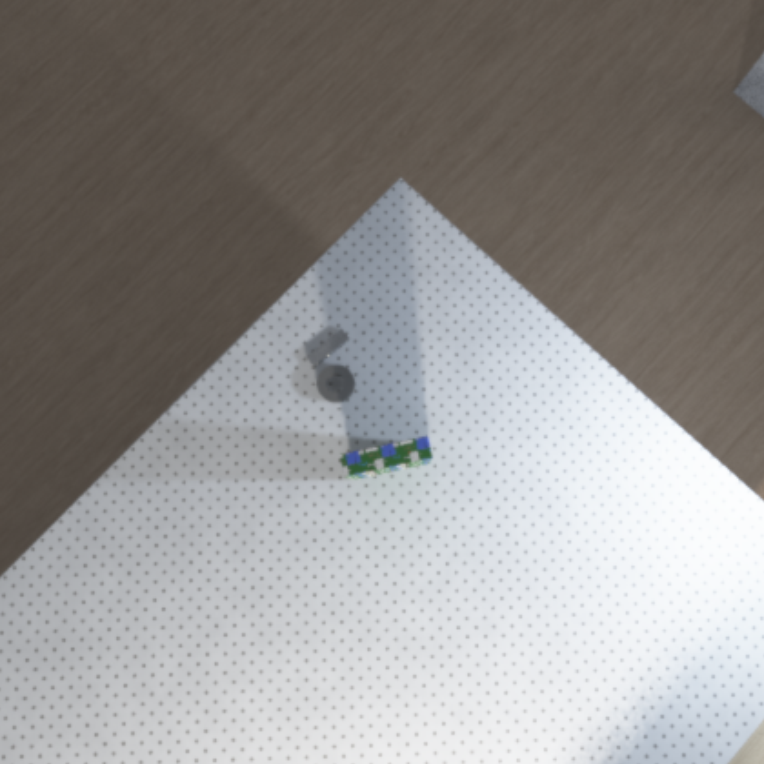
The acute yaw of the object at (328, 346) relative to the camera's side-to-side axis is 38 degrees.
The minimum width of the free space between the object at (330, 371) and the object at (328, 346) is 15 millimetres.
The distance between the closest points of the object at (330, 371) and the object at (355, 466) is 99 millimetres.
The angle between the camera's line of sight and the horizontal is 81 degrees.
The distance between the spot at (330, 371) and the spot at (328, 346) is 46 millimetres.
